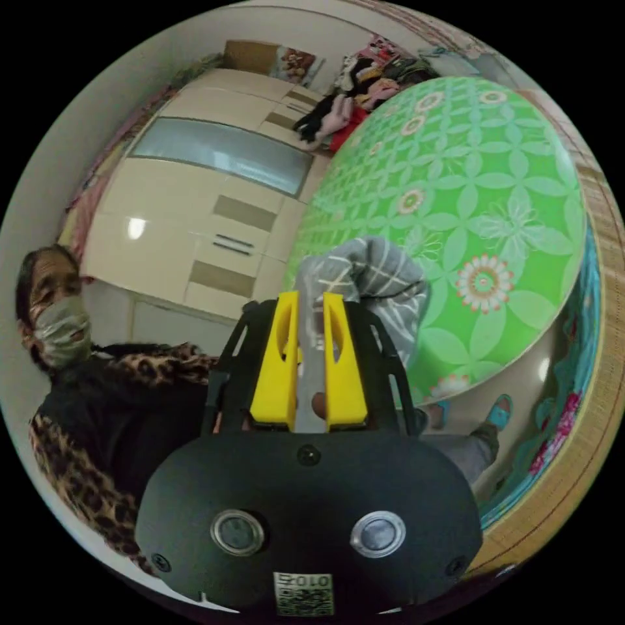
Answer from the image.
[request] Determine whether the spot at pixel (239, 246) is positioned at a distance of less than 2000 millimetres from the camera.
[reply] Yep
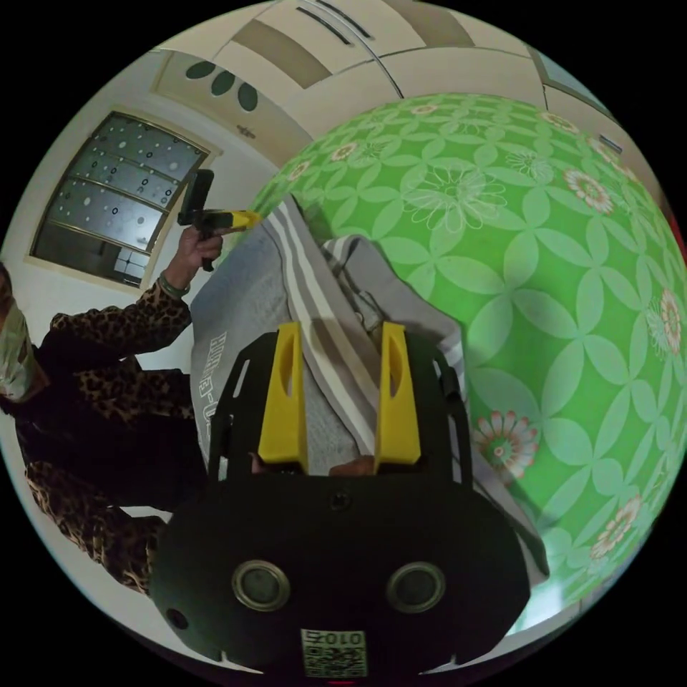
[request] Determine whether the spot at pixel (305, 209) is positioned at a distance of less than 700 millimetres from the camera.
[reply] Yep
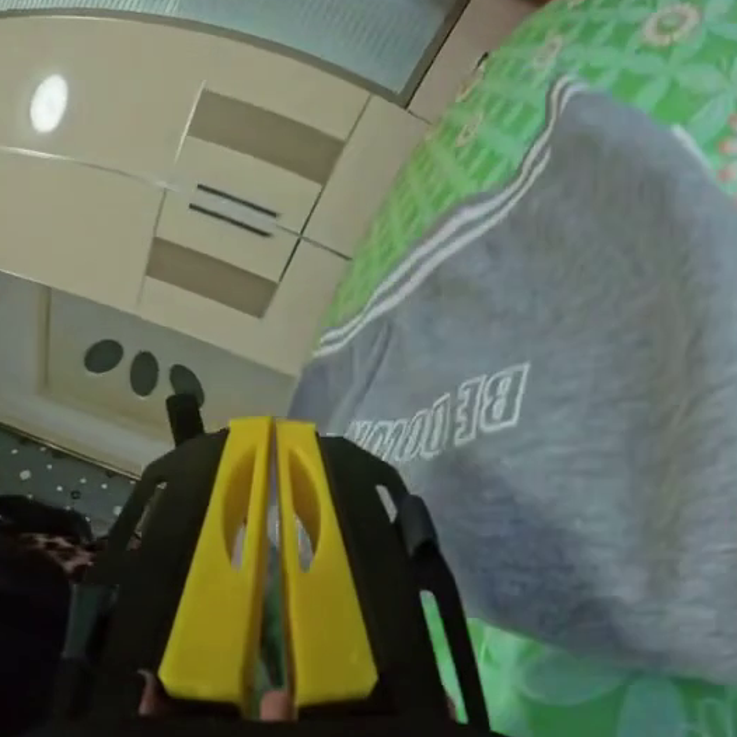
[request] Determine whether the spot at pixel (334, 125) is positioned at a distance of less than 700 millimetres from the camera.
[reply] Nope
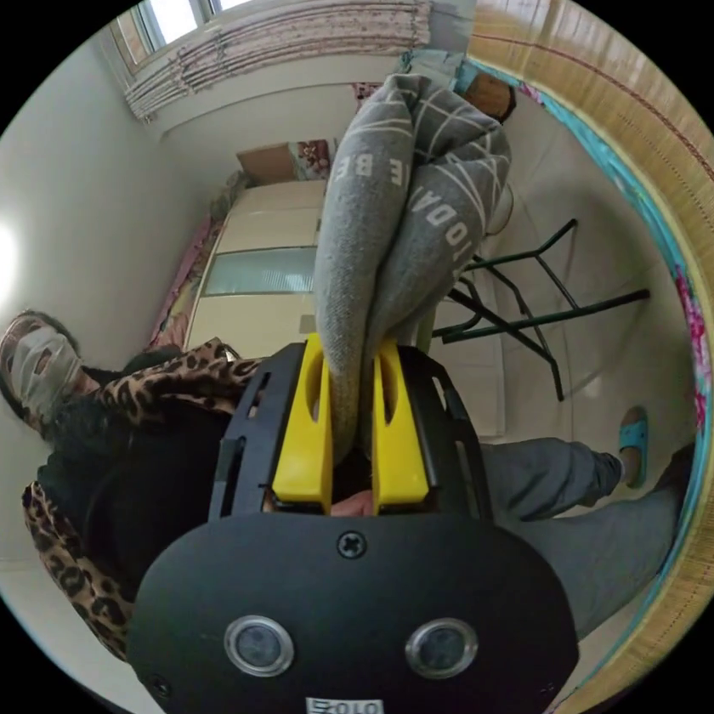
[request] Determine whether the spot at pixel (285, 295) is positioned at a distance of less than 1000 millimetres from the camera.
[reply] Nope
